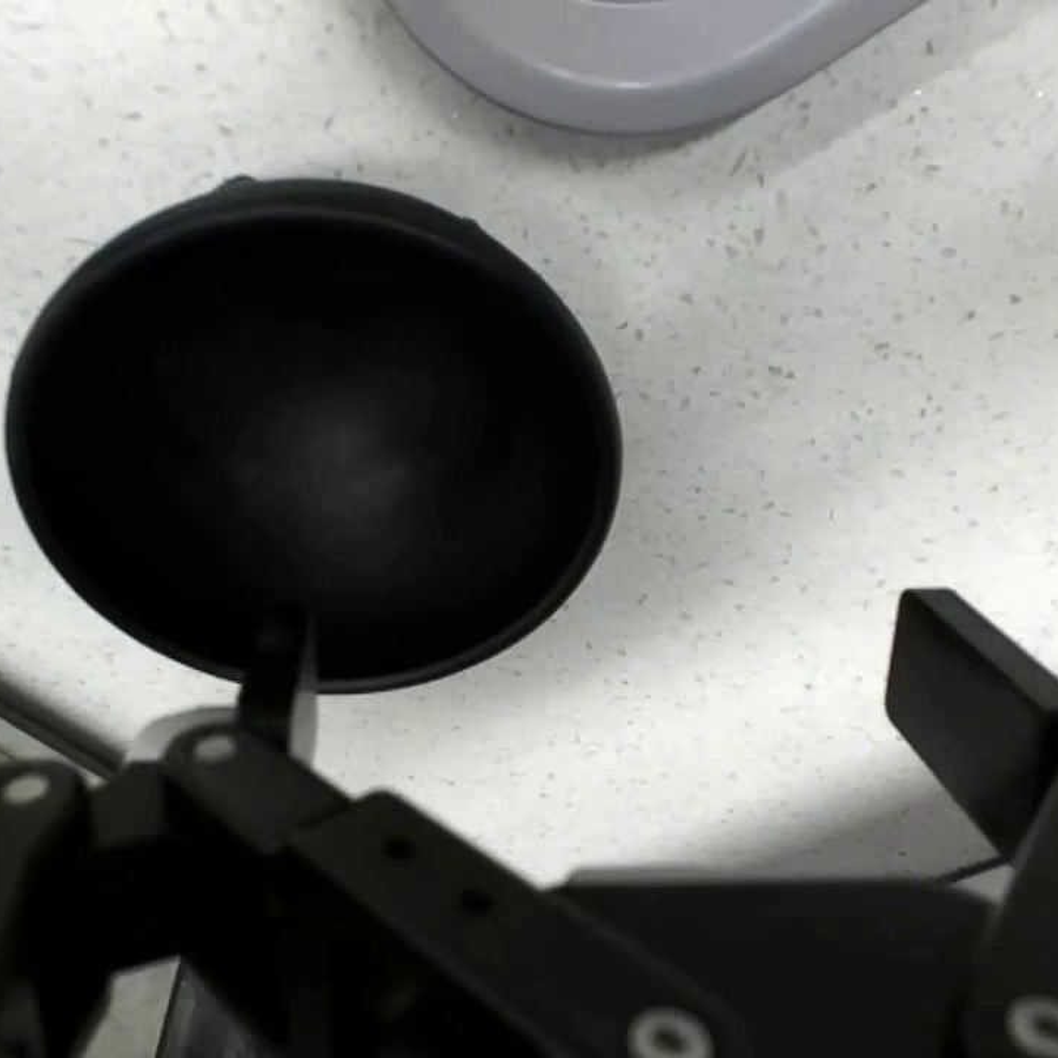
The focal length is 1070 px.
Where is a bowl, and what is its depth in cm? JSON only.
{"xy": [334, 456], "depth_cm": 26.5}
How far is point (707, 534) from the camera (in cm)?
30.3
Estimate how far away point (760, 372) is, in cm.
26.9
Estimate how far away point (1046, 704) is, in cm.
12.2
